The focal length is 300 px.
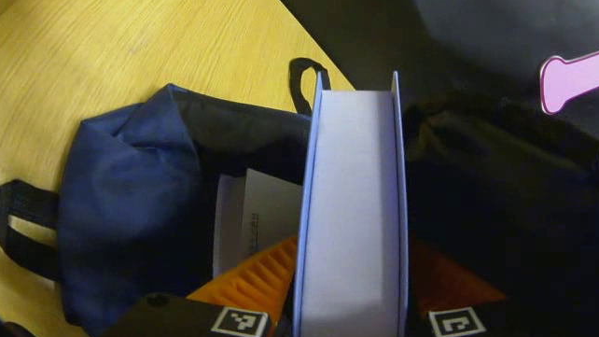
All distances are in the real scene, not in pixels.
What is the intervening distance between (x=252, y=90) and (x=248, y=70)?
0.025 metres

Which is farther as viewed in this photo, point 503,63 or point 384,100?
point 503,63

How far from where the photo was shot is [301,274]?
0.109 m

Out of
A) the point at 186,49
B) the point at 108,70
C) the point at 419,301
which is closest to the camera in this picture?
the point at 419,301

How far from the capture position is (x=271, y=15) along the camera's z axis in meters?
0.340

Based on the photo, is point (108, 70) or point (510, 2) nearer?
point (108, 70)

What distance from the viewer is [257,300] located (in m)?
0.101

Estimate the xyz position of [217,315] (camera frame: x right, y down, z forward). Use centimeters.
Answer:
(-2.7, 5.3, 8.0)

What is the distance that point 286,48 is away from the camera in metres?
0.362

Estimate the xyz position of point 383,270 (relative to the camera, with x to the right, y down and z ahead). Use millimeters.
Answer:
(30, 46, 105)

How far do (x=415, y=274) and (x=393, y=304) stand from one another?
0.75 inches

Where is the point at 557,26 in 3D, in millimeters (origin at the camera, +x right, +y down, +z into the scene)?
(401, -235, 276)

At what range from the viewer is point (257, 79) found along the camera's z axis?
1.020ft

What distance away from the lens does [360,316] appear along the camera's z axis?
9.9 centimetres

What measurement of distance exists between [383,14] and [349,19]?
5.0 centimetres

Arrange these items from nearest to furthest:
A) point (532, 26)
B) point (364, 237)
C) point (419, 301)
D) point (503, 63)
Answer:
point (419, 301), point (364, 237), point (532, 26), point (503, 63)

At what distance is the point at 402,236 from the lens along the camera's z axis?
4.17 inches

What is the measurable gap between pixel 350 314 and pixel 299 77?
344 millimetres

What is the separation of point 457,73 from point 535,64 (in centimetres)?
14.9

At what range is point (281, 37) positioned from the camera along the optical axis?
0.352 metres

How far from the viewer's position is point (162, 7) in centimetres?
20.7

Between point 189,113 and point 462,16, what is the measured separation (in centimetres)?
38.2

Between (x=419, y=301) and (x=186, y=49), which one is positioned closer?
(x=419, y=301)
